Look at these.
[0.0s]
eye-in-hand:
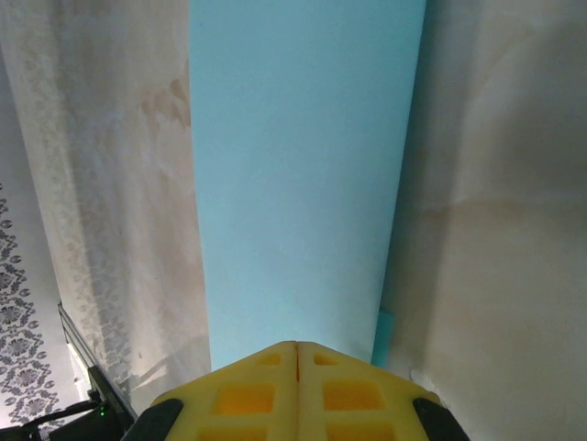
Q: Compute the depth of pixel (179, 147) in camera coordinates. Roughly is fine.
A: 16 centimetres
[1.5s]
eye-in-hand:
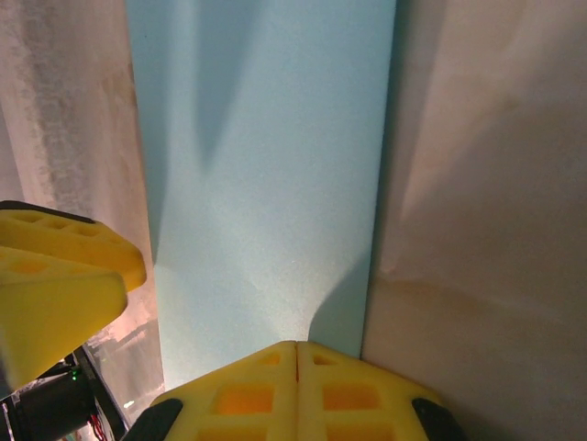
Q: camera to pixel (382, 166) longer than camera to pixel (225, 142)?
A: no
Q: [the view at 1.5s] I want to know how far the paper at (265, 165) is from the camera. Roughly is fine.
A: 9 centimetres
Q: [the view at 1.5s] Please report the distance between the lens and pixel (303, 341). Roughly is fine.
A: 9 centimetres
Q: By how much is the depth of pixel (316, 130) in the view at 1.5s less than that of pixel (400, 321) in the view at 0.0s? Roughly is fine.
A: 2 centimetres
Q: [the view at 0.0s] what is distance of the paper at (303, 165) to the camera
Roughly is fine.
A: 10 centimetres
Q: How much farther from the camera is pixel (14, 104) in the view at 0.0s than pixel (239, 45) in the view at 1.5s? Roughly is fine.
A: 46 centimetres
